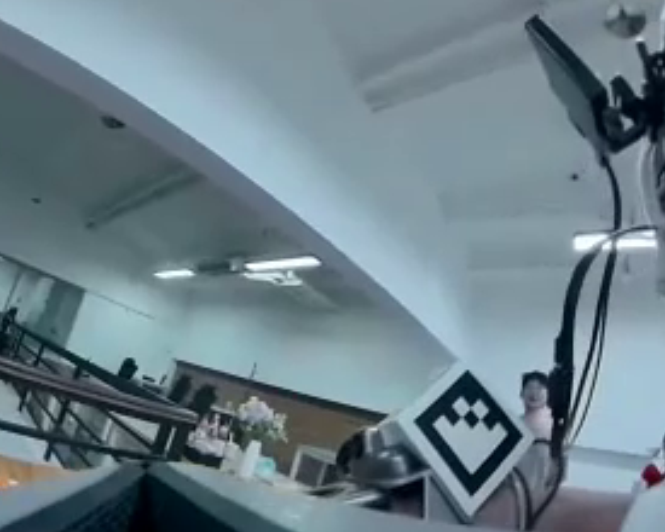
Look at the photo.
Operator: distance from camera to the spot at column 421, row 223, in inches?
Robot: 146.9 inches from the camera.
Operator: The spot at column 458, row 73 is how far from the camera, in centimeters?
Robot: About 261.7 centimeters.
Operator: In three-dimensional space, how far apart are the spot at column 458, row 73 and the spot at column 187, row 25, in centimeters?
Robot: It's about 185.1 centimeters.
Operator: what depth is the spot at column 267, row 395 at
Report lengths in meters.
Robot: That's 5.537 meters.
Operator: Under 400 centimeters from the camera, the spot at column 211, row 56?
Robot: yes
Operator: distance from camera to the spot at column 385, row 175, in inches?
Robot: Roughly 126.3 inches.
